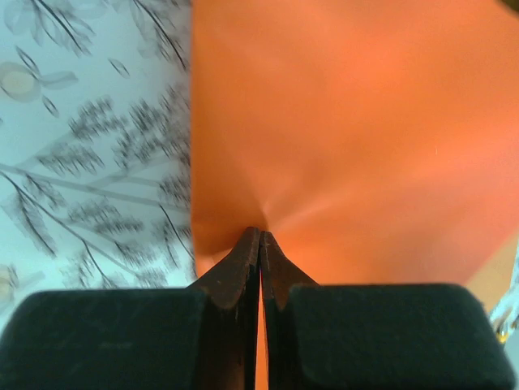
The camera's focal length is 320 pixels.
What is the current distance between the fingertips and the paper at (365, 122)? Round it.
8 centimetres
